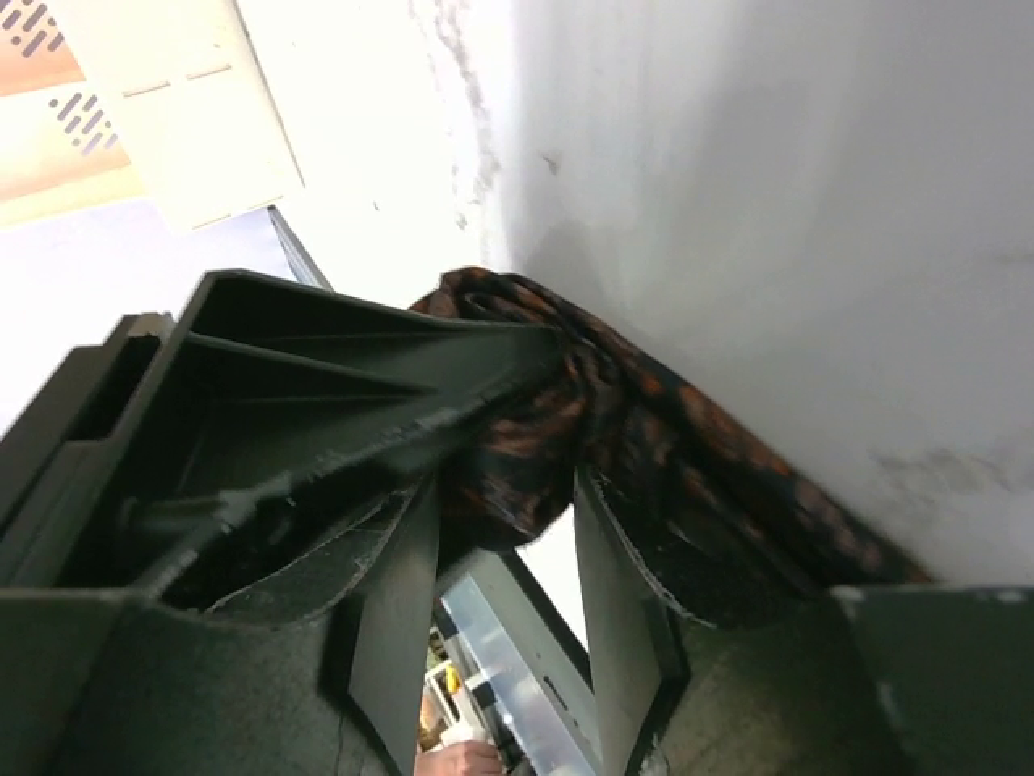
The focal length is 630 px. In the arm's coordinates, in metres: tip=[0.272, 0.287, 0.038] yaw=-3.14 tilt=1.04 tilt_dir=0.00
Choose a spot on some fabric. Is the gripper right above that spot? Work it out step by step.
Fabric: at (619, 413)
Where the gripper would land: (505, 477)
Gap right in the image: about 0.010 m
Gap up in the image: about 0.020 m
Image right, in the arm's axes = (cos(yaw), sin(yaw)) = (cos(-3.14), sin(-3.14)) = (-1.000, -0.002)
Image up, in the arm's axes = (-sin(yaw), cos(yaw)) = (0.002, -1.000)
Move = gap right * image right + gap up * image up = 0.010 * (-1.000, -0.002) + 0.020 * (0.002, -1.000) = (-0.010, -0.020) m
Goal = tip + move = (0.272, 0.287) + (-0.010, -0.020) = (0.262, 0.267) m
Length of the move = sqrt((-0.010)^2 + (-0.020)^2) = 0.022 m
Lined up (within 0.02 m)? 0.022 >= 0.02, so no
